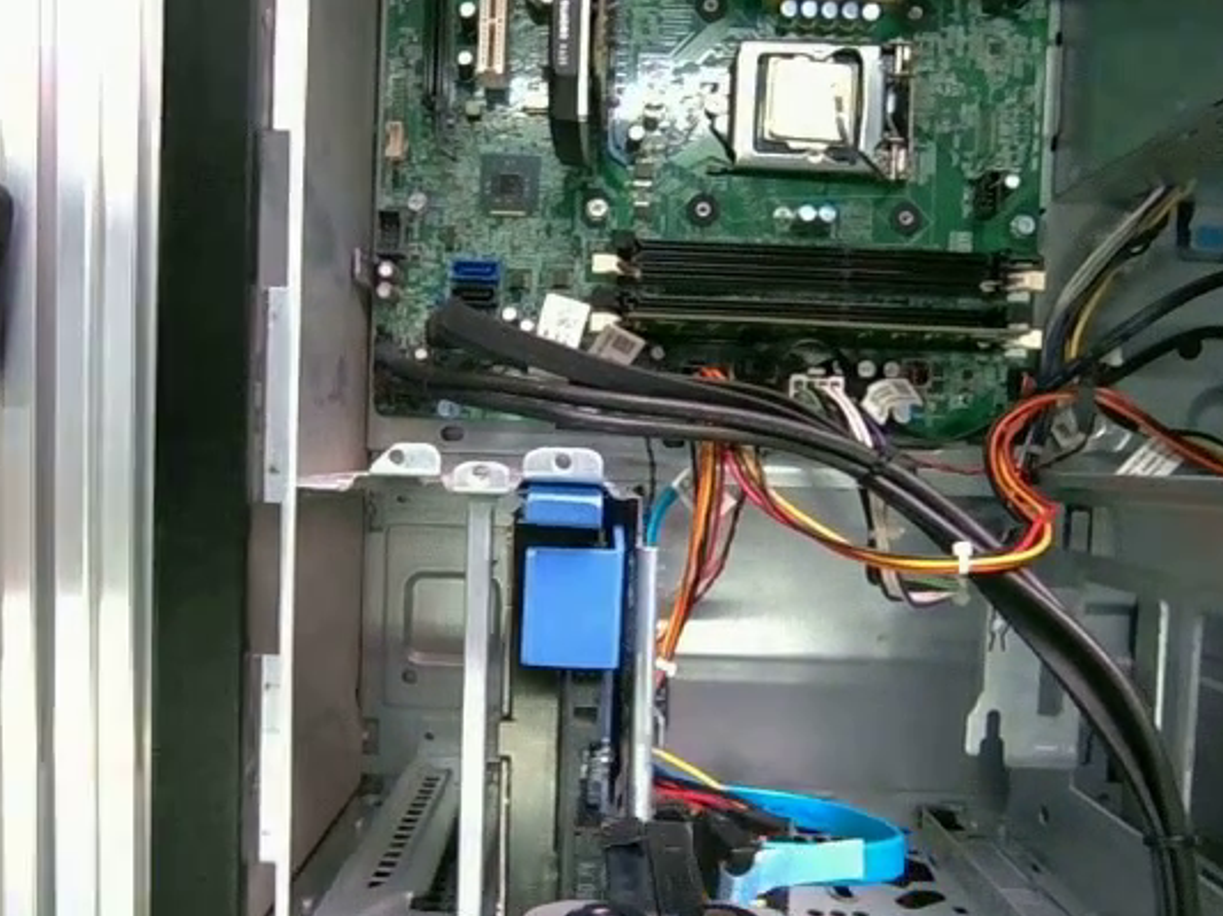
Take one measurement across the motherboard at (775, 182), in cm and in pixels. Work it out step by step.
Physical span: about 24.5 cm
Edge pixels: (379, 172), (1042, 189)
Span in the image = sqrt((1042 - 379)^2 + (189 - 172)^2) = 663 px
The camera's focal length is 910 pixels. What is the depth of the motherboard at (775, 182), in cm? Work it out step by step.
Distance = focal length * physical span / span in the image = 910 * 24.5 / 663 = 33.6 cm
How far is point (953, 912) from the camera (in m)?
0.283
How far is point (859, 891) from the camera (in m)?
0.296
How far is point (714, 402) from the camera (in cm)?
27.2
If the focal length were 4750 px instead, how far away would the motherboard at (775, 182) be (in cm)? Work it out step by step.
Distance = focal length * physical span / span in the image = 4750 * 24.5 / 663 = 175.5 cm
